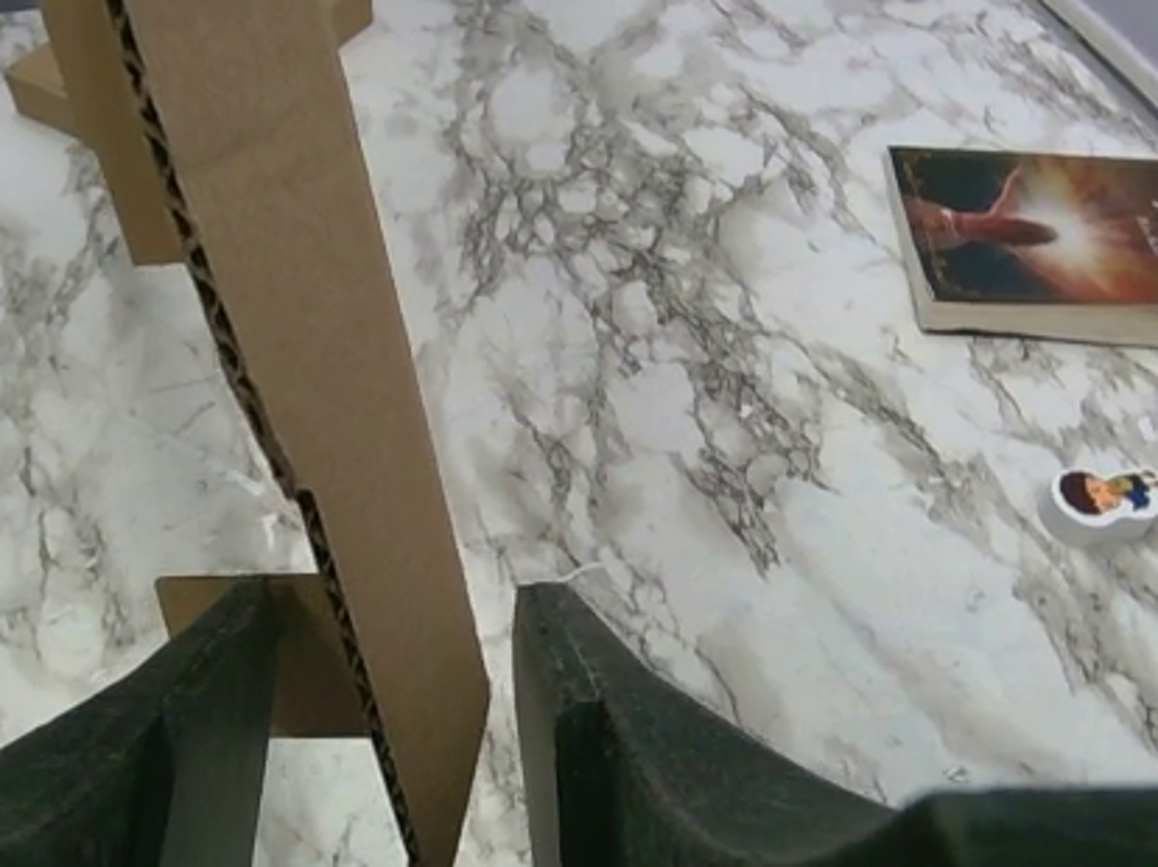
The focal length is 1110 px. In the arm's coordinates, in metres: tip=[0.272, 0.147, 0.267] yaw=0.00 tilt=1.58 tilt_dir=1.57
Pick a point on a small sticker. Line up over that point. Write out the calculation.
Small sticker: at (1111, 493)
Going straight down, the gripper lands at: (394, 599)
Gap right in the picture ≈ 0.285 m
Gap up in the picture ≈ 0.196 m
Picture right, in the arm's axes = (cos(yaw), sin(yaw)) = (cos(0.00), sin(0.00)) = (1.000, 0.000)
Picture up, in the arm's axes = (-sin(yaw), cos(yaw)) = (0.000, 1.000)
Move = gap right · picture right + gap up · picture up = 0.285 · (1.000, 0.000) + 0.196 · (0.000, 1.000) = (0.285, 0.196) m
Goal = tip + move = (0.272, 0.147) + (0.285, 0.196) = (0.557, 0.343) m
Length of the move = √(0.285² + 0.196²) = 0.346 m
Lined up to begin with (within 0.02 m)? 0.346 ≥ 0.02, so no
